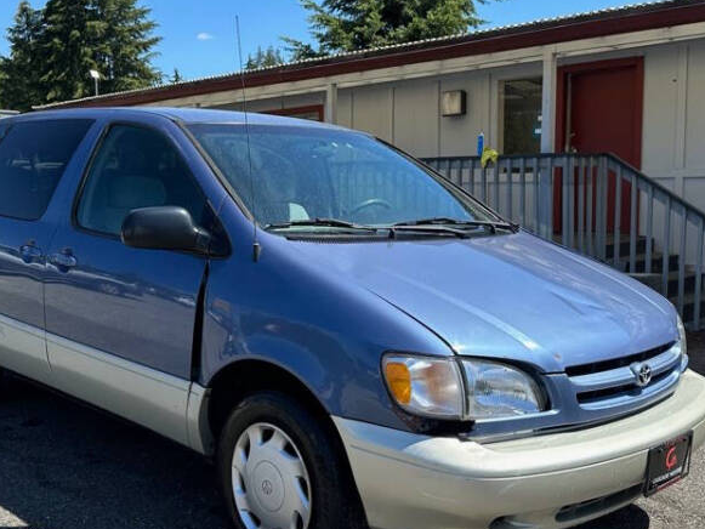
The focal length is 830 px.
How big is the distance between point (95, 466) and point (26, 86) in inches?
1730

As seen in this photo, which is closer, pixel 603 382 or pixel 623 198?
pixel 603 382

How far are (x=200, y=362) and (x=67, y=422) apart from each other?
1.91m

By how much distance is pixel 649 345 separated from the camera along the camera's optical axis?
115 inches

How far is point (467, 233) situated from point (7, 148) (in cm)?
264

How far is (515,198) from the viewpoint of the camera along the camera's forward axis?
956cm

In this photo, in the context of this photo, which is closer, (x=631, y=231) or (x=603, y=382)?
(x=603, y=382)

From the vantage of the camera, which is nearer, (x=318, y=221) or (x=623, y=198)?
(x=318, y=221)

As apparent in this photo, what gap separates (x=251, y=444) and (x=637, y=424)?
1280mm

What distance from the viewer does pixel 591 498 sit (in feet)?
8.36

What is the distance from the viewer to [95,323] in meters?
3.50

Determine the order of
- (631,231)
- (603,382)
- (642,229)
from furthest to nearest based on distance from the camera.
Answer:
(642,229)
(631,231)
(603,382)

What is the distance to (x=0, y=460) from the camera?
3950 mm

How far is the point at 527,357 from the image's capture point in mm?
2540

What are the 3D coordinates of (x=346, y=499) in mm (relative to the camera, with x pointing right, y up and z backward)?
(-20, -737, -2643)

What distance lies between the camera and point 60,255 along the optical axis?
3730 mm

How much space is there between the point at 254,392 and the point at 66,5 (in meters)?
42.9

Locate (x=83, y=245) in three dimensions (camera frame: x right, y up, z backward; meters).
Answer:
(-1.18, 0.08, -3.62)

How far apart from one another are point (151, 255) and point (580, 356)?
1663 mm

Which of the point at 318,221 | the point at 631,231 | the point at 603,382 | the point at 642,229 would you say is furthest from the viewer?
the point at 642,229

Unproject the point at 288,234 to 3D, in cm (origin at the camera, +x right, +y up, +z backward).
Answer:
(-23, 11, -302)

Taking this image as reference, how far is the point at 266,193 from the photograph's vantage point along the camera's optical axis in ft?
10.6

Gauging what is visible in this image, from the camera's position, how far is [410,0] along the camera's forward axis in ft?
93.0
